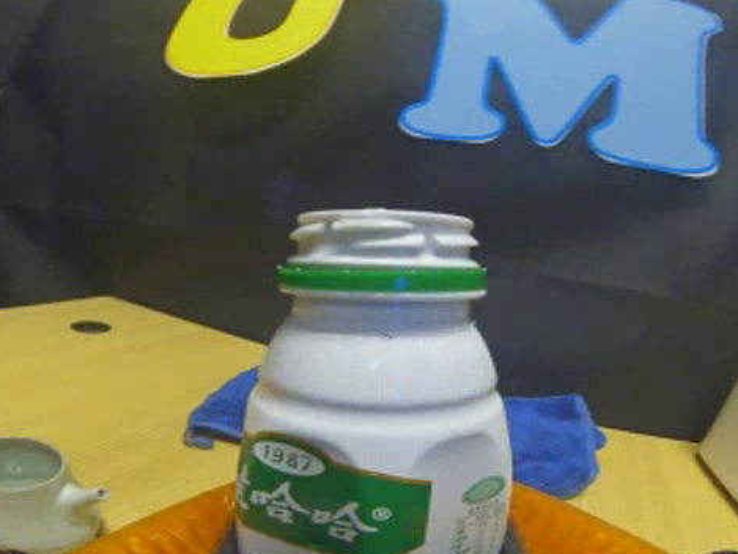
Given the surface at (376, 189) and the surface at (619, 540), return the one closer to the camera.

The surface at (619, 540)

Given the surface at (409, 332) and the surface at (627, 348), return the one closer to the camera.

The surface at (409, 332)

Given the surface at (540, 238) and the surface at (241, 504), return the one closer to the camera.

The surface at (241, 504)

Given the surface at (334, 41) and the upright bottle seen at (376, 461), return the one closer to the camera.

The upright bottle seen at (376, 461)

